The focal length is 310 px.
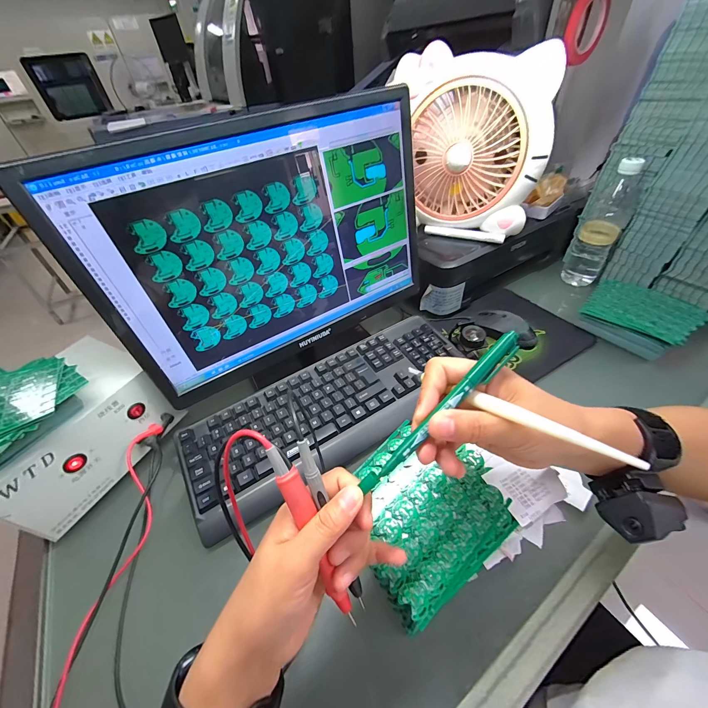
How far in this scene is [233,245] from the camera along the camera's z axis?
37.0 centimetres

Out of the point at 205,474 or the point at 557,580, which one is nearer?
the point at 557,580

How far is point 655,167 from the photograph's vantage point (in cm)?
51.7

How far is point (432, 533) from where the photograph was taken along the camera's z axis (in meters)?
0.26

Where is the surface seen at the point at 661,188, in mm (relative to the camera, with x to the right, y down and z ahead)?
(513, -276, 511)

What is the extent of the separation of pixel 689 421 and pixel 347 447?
1.031ft

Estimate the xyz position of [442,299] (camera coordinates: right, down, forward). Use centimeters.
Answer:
(16.5, -10.1, 57.0)

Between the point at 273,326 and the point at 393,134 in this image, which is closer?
the point at 393,134

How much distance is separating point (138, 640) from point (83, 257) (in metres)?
0.38

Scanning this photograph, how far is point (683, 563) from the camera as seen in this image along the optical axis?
0.81 metres

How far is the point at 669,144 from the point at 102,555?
3.369ft

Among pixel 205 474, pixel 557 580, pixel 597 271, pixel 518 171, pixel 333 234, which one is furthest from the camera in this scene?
pixel 597 271

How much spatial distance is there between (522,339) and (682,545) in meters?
0.82

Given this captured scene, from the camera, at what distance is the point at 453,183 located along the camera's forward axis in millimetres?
522

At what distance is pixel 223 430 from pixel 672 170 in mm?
802

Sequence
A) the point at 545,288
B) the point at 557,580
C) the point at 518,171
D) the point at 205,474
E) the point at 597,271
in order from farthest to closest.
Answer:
1. the point at 545,288
2. the point at 597,271
3. the point at 518,171
4. the point at 205,474
5. the point at 557,580

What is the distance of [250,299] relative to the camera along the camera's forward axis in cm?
40.9

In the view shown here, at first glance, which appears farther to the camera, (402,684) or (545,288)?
(545,288)

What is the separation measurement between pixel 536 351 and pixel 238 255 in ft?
1.62

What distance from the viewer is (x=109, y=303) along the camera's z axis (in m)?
0.33

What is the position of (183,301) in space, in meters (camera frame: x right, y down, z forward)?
(-0.206, -0.063, 0.369)

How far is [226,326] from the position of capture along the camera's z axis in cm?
41.0

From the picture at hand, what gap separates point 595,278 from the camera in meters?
0.63
